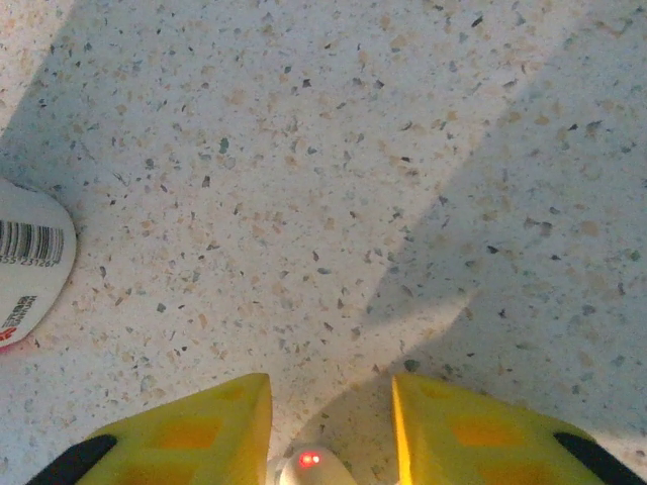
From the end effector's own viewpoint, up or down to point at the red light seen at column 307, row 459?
Down
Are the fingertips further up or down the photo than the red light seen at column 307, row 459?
Up
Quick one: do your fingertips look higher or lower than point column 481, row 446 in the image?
Higher
